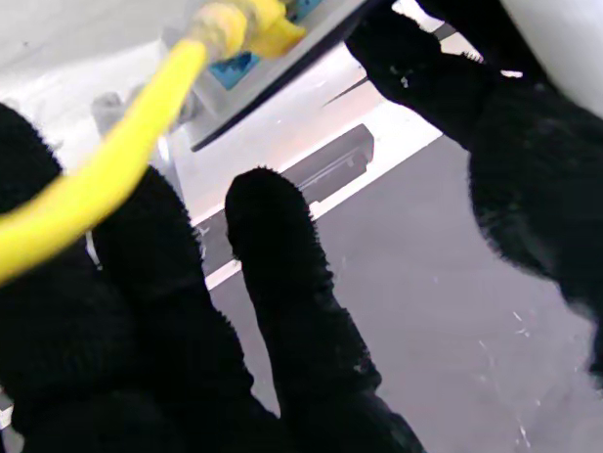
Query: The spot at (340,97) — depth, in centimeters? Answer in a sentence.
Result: The camera sees the spot at (340,97) at a depth of 60.4 cm.
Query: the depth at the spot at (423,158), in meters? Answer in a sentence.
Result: The camera is separated from the spot at (423,158) by 0.626 m.
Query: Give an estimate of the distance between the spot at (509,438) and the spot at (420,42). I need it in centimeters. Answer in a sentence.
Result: The distance separating the spot at (509,438) and the spot at (420,42) is roughly 52.5 cm.
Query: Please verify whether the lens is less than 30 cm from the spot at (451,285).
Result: no
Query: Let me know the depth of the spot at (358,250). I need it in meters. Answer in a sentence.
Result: Along the camera's viewing axis, the spot at (358,250) is 0.574 m out.
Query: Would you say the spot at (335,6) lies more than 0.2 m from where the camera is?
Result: no
